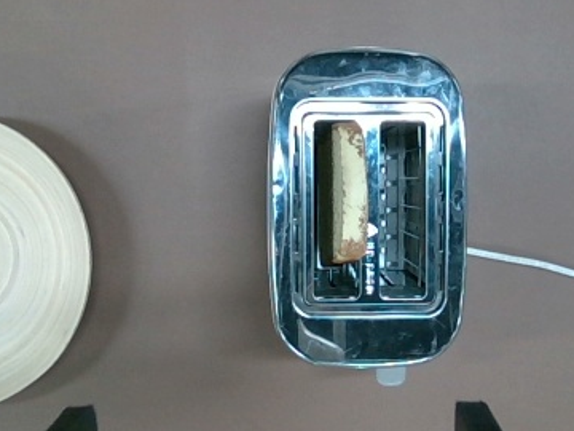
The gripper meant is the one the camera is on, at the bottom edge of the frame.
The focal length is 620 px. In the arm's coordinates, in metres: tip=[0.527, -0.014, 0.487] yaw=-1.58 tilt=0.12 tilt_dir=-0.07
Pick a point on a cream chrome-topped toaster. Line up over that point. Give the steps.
Cream chrome-topped toaster: at (365, 205)
Going straight down, the gripper lands at: (297, 269)
Offset right in the image ≈ 0.050 m
Offset up in the image ≈ 0.049 m
Image right, in the arm's axes = (cos(yaw), sin(yaw)) = (cos(-1.58), sin(-1.58)) = (-0.009, -1.000)
Image up, in the arm's axes = (-sin(yaw), cos(yaw)) = (1.000, -0.009)
Move = offset right × image right + offset up × image up = 0.050 × (-0.009, -1.000) + 0.049 × (1.000, -0.009) = (0.049, -0.050) m
Goal = tip + move = (0.527, -0.014) + (0.049, -0.050) = (0.576, -0.064) m
Length of the move = √(0.049² + (-0.050)²) = 0.070 m
Lined up already (within 0.02 m)? 0.070 ≥ 0.02, so no
